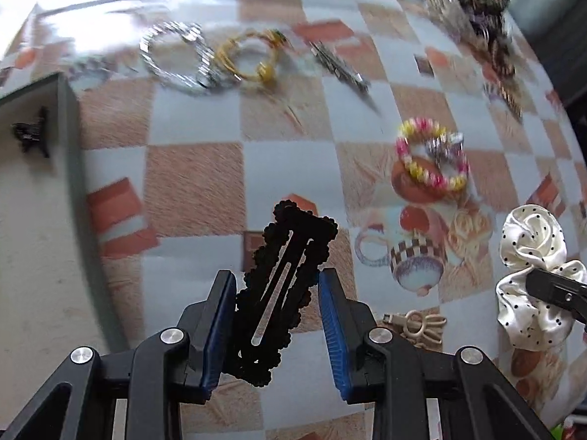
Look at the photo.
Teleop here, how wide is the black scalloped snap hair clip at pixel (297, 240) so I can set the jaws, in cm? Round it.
3
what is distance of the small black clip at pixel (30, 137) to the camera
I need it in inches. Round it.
6
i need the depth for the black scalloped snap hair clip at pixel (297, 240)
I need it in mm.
123
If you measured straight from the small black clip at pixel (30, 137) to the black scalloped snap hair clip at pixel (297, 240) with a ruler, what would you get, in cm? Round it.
20
